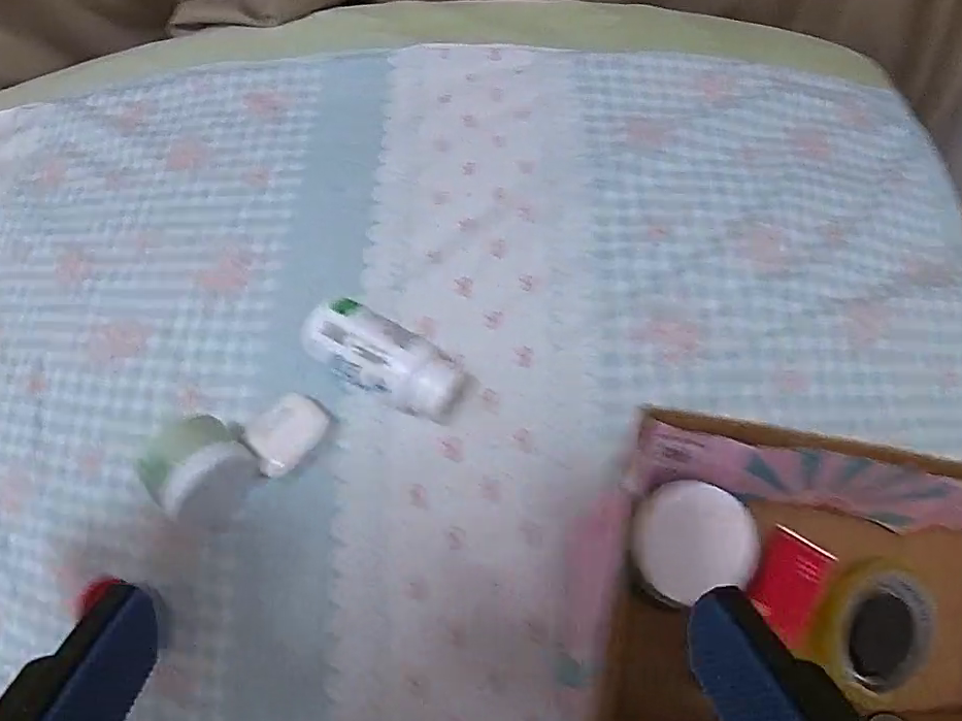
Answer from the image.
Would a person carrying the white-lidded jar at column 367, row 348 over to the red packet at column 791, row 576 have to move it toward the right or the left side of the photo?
Right
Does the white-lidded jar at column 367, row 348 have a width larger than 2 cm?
Yes
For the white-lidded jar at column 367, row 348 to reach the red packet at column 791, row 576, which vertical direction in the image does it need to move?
Down
